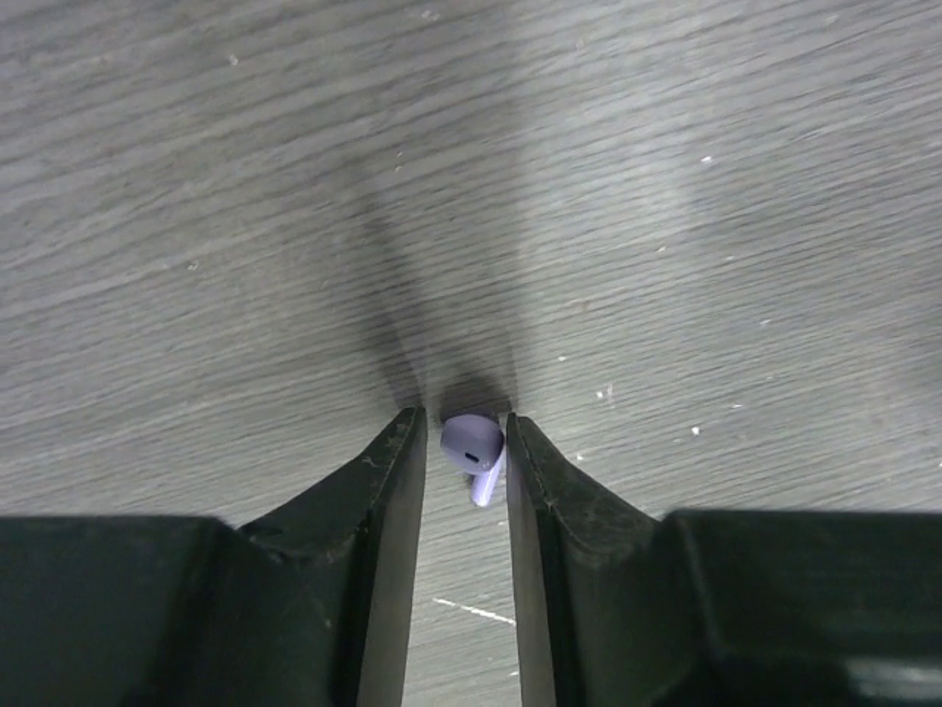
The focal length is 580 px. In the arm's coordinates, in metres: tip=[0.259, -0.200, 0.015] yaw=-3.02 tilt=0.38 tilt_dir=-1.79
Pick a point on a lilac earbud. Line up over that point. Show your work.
Lilac earbud: at (473, 438)
Where the gripper would land: (462, 421)
Offset right in the picture ≈ 0.003 m
Offset up in the picture ≈ -0.002 m
Picture right, in the arm's axes = (cos(yaw), sin(yaw)) = (cos(-3.02), sin(-3.02)) = (-0.993, -0.121)
Picture up, in the arm's axes = (-sin(yaw), cos(yaw)) = (0.121, -0.993)
Move = offset right × picture right + offset up × picture up = 0.003 × (-0.993, -0.121) + (-0.002) × (0.121, -0.993) = (-0.003, 0.002) m
New position = tip + move = (0.259, -0.200) + (-0.003, 0.002) = (0.256, -0.198) m
Length of the move = √((-0.003)² + 0.002²) = 0.004 m
Lined up already (within 0.02 m)? 0.004 < 0.02, so yes
